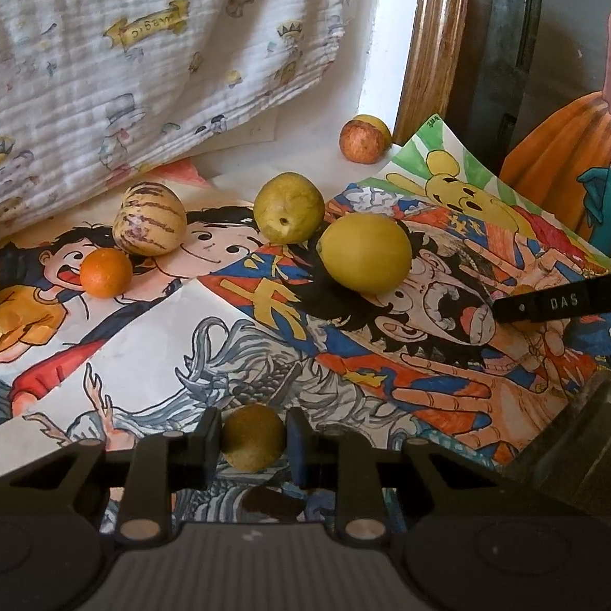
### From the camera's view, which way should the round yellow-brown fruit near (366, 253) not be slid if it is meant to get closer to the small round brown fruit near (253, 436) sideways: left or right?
right

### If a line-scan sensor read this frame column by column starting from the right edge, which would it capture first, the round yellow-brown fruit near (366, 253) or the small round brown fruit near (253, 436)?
the round yellow-brown fruit

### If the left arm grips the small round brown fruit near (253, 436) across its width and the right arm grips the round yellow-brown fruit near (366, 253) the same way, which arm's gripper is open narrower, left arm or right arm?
left arm

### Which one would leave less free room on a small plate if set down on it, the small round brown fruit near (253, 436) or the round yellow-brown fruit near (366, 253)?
the round yellow-brown fruit

